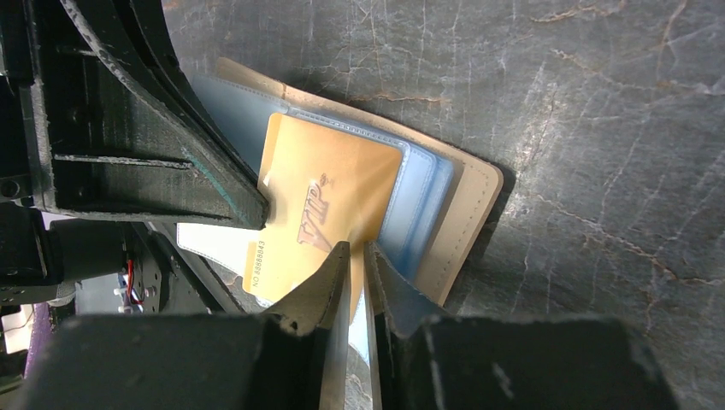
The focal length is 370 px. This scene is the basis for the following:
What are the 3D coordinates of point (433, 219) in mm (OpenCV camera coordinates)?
(25, 4, 128)

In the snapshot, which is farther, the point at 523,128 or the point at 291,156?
the point at 291,156

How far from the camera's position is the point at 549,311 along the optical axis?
0.373ft

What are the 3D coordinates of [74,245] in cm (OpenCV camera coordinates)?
(-26.4, 3.6, 33.8)

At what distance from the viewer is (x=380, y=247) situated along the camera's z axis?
5.58 inches

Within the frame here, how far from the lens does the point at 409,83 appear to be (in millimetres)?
139

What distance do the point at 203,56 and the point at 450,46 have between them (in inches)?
7.43

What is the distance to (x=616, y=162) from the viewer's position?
97mm

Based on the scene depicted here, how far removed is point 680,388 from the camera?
0.094 meters

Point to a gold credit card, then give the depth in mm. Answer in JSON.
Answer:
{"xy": [329, 201], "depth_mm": 145}

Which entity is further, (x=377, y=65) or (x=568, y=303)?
(x=377, y=65)

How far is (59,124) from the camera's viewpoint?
13.5 cm

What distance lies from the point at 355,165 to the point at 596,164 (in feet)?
0.253

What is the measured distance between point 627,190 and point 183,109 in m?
0.153

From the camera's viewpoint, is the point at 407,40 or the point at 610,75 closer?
the point at 610,75

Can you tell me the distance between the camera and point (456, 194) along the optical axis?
12.6 cm

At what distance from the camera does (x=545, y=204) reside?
111mm

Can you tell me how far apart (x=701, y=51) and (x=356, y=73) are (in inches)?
4.33
